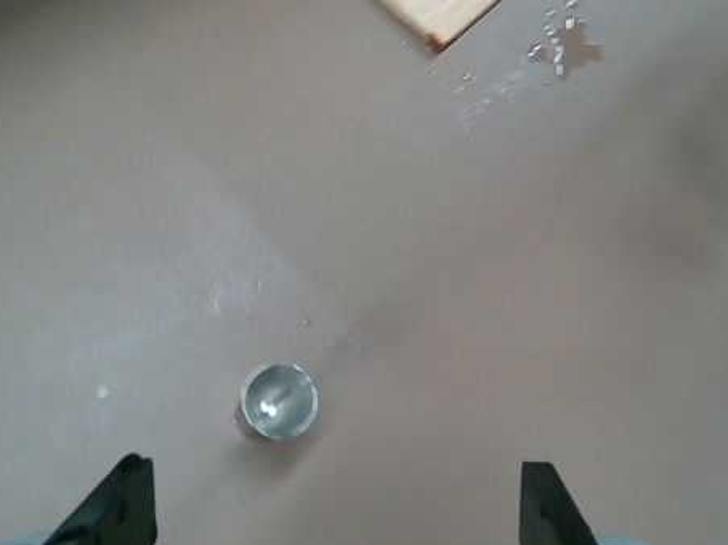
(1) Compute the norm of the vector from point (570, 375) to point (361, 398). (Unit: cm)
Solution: 20.9 cm
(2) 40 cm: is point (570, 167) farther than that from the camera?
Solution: yep
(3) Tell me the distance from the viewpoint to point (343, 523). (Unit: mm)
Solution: 508 mm
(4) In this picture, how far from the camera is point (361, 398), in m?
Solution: 0.541 m
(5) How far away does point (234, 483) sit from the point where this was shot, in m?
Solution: 0.496 m
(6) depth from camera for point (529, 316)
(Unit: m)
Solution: 0.606 m
